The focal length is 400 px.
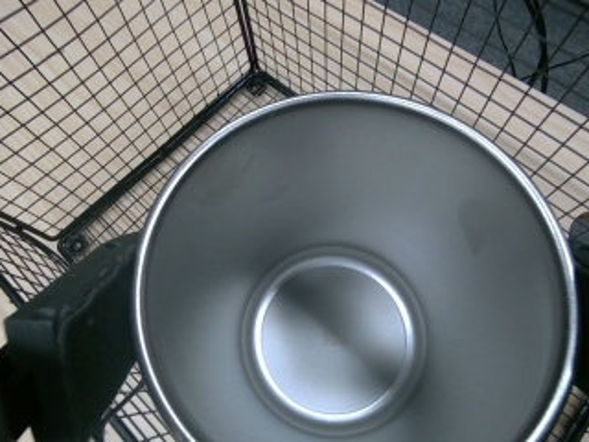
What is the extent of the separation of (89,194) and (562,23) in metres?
1.180

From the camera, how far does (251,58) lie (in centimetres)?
31.6

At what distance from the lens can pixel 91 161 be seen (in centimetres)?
30.1

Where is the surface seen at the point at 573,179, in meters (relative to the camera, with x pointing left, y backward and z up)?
(-0.193, -0.270, 0.029)

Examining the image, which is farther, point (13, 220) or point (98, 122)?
point (98, 122)

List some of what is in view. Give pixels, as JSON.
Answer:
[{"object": "steel cup", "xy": [348, 277]}]

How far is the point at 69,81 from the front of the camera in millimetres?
338

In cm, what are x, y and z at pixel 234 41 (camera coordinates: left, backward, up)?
(4.6, -30.8, 13.8)

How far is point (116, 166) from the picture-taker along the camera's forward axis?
0.991ft

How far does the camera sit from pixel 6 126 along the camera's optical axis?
328 mm

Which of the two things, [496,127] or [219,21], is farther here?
[219,21]

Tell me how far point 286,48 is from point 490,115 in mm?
163

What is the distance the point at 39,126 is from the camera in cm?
32.4

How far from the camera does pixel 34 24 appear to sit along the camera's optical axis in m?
0.374

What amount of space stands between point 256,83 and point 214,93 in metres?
0.035

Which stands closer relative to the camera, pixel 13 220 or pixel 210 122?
pixel 13 220

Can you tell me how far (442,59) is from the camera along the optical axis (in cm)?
31.7

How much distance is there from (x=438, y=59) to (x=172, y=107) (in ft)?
0.698
